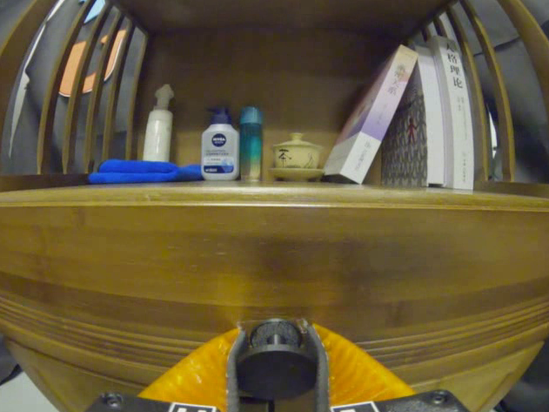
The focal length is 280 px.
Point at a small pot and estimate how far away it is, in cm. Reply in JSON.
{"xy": [294, 153], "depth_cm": 39.3}
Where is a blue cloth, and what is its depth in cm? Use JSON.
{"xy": [120, 171], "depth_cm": 32.2}
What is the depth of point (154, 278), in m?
0.130
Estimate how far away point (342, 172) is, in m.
0.312
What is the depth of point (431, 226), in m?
0.127
